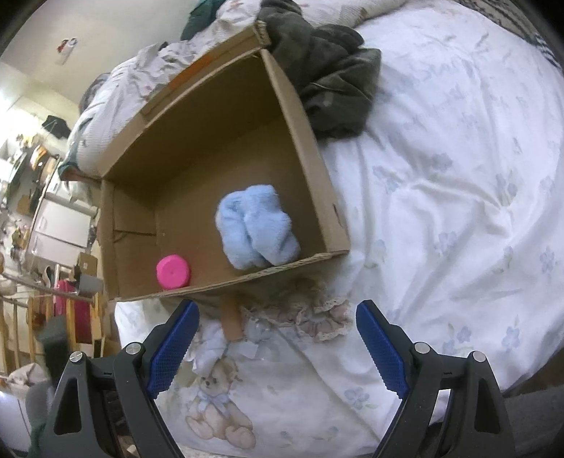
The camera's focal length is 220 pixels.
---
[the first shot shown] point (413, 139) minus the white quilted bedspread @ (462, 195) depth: 41mm
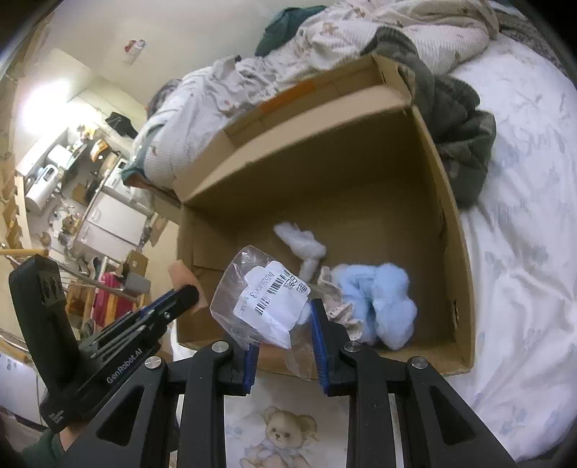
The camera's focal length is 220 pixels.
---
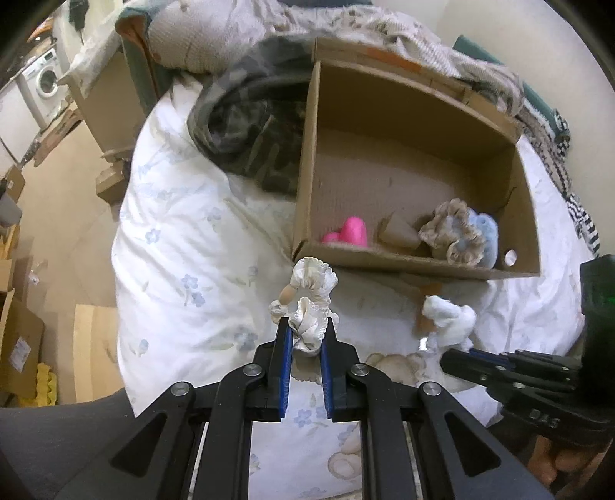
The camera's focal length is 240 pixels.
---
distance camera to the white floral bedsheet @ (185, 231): 219mm
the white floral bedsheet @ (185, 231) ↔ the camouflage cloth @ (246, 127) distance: 132mm
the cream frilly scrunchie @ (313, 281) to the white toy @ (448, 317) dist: 97mm
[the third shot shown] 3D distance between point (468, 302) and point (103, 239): 1067mm
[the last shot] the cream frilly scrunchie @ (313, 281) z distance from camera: 124mm
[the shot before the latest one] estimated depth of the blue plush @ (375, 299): 155mm
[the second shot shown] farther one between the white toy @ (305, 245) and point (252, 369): the white toy @ (305, 245)
